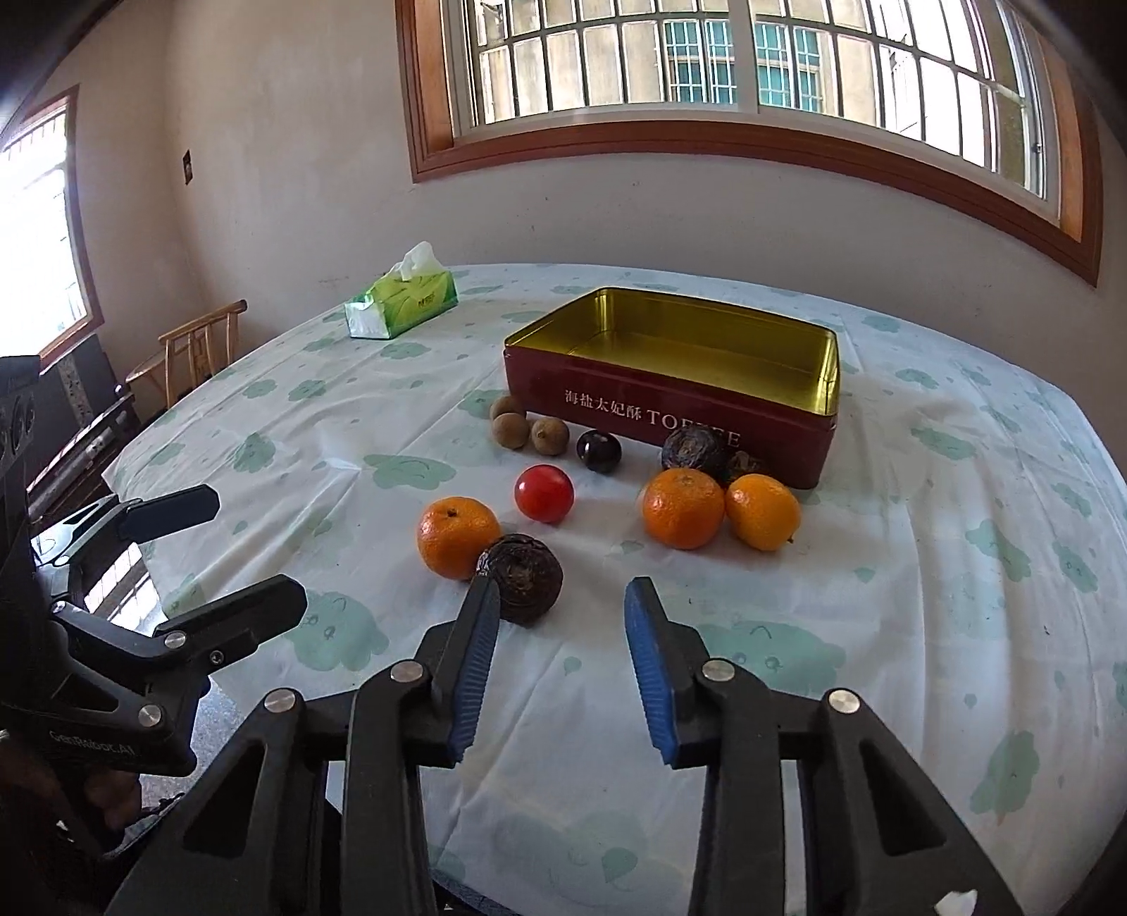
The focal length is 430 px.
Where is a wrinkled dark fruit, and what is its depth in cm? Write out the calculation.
Position in the image: (520, 576)
Endpoints: (502, 537), (544, 616)
Apparent span = √((544 − 502)² + (616 − 537)²) = 89 px
True span ≈ 3.9 cm
Depth = focal length × true span / apparent span = 430 × 3.9 / 89 = 18.8 cm
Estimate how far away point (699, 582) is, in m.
0.195
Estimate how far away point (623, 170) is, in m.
0.666
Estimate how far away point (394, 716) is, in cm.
6.4
